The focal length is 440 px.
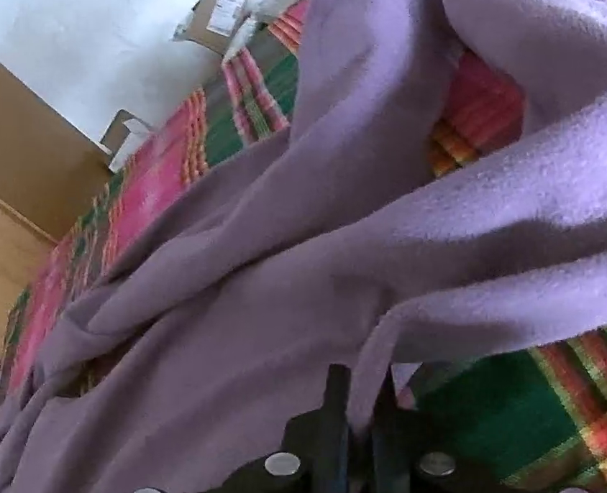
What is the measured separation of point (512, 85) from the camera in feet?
0.533

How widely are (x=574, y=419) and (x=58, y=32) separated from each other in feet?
5.171

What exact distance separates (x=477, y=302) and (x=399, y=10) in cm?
12.9

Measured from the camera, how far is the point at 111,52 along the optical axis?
4.108 ft

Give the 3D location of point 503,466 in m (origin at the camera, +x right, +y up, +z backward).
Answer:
(0.050, -0.057, -0.095)

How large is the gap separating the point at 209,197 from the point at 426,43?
0.148 meters

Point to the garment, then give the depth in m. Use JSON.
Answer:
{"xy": [544, 186], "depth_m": 0.089}

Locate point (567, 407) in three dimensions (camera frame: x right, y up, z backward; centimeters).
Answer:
(6.6, -4.1, -9.2)

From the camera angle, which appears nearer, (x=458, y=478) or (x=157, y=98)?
(x=458, y=478)

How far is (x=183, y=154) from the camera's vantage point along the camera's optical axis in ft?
1.338

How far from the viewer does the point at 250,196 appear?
0.185 metres

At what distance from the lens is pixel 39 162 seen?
3.634ft

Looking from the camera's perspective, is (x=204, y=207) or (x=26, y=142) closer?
(x=204, y=207)

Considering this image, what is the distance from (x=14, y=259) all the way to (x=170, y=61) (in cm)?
77.7

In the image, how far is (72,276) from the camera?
47.1 cm

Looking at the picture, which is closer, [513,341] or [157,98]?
[513,341]

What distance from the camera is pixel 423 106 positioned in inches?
6.77

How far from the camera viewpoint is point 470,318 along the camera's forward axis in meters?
0.092
